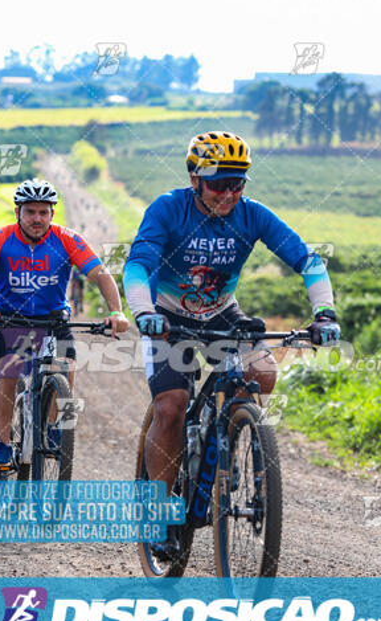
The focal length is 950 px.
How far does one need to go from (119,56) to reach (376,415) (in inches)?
287

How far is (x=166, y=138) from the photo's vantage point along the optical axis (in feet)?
181

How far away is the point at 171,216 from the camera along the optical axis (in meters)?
5.44

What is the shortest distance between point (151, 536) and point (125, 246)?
13.5m

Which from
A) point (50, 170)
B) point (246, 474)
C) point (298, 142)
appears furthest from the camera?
point (298, 142)

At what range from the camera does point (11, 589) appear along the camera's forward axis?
5.22 metres

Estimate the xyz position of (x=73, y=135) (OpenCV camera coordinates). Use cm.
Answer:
(-602, -898, 4866)

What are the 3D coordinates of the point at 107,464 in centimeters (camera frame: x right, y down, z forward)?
(-90, 168, 1046)

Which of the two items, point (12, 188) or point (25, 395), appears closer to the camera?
point (25, 395)

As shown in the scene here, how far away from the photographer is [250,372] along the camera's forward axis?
5.13 meters

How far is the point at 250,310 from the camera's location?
22.7 m

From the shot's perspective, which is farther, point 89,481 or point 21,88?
point 21,88

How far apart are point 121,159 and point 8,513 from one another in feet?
153

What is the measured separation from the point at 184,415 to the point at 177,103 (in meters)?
59.6

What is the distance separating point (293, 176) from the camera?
47.8m

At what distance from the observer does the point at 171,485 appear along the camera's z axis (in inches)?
220

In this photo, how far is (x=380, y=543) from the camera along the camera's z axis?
726cm

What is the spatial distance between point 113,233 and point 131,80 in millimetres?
41202

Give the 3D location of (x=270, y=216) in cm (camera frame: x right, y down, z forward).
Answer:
(47, -55, 553)

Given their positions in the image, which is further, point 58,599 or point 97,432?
point 97,432

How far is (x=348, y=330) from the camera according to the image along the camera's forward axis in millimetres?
16886

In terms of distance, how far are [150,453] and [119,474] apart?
4.46 meters

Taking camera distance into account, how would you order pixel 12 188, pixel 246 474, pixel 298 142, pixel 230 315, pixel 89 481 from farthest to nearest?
pixel 298 142 > pixel 12 188 > pixel 89 481 > pixel 230 315 > pixel 246 474
